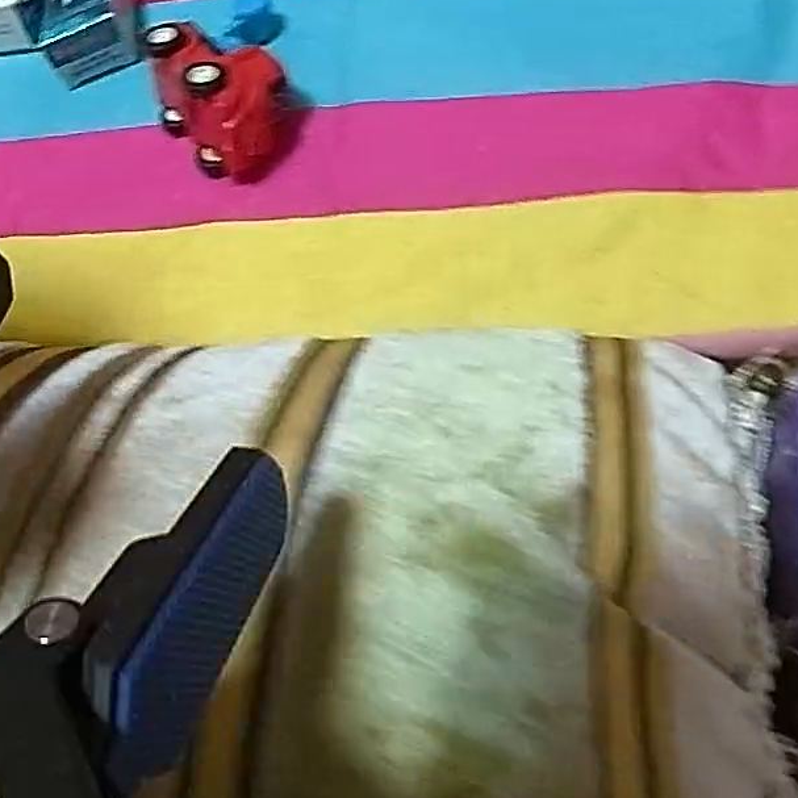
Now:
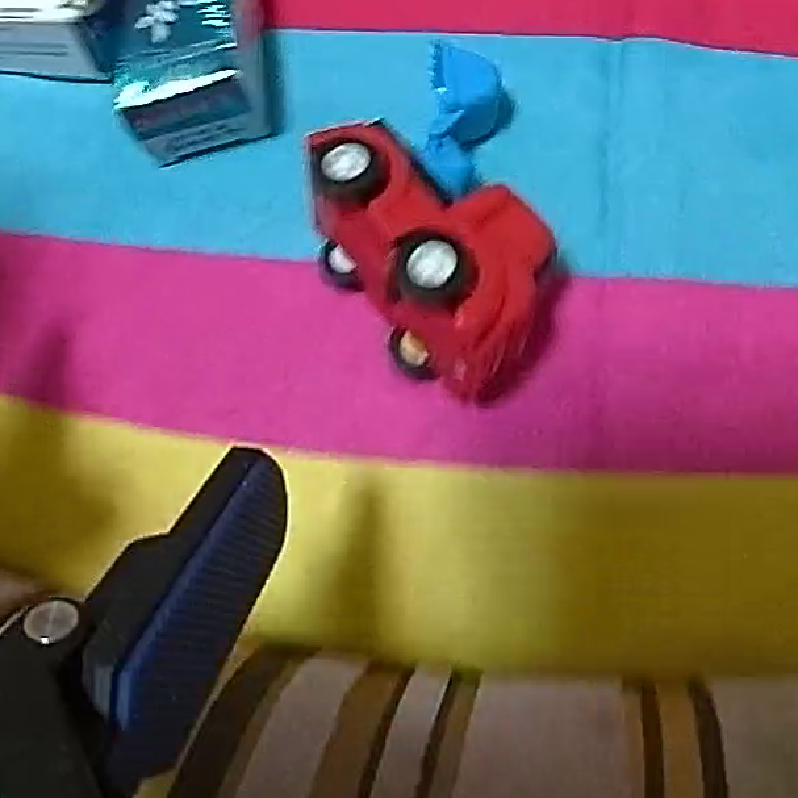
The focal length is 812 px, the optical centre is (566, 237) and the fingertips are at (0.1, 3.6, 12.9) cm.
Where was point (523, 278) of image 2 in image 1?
[260, 86]
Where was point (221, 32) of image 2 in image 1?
out of view
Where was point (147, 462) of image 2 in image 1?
[48, 253]
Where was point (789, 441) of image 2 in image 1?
[458, 186]
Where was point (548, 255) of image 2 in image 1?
[279, 77]
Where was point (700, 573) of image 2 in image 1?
[387, 270]
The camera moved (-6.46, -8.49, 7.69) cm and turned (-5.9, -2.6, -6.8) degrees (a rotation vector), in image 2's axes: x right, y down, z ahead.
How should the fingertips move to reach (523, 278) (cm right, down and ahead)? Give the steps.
In image 1: (260, 86)
Lens distortion: large, but it has little effect on this depth
Without the rotation = (260, 86) rotated by (5.9, 2.6, 6.8) degrees = (319, -33)
Parallax in y = -33 - 278 = -311 px
Pixels from centre = -33 - 237 = -270 px
Depth = (focal length · move down - pixels from centre · move ahead) / parallax = (812 · (-8.49) - (-270) · 7.69) / (-311) = (-6893.88 - (-2076.3)) / (-311) = -4817.58 / (-311) = 15.5 cm
Right of the camera = (x - centre x) · depth / focal length = (523 - 566) · 15.5 / 812 = -0.8 cm
Down from the camera = (y - centre y) · depth / focal length = (278 - 237) · 15.5 / 812 = 0.8 cm
Offset = (right, down, depth) - fingertips = (-0.8, 0.8, 15.5) - (0.1, 3.6, 12.9) = (-0.9, -2.8, 2.6) cm
Between the fingers? no
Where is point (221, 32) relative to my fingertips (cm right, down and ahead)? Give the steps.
In image 1: out of view, so can't triangulate
Depth by eye ≈ 16.6 cm
Right of the camera ≈ -7.7 cm
Down from the camera ≈ -4.6 cm
Offset = (right, down, depth) - fingertips = (-7.7, -4.6, 16.6) - (0.1, 3.6, 12.9) = (-7.8, -8.2, 3.7) cm
Between the fingers? no
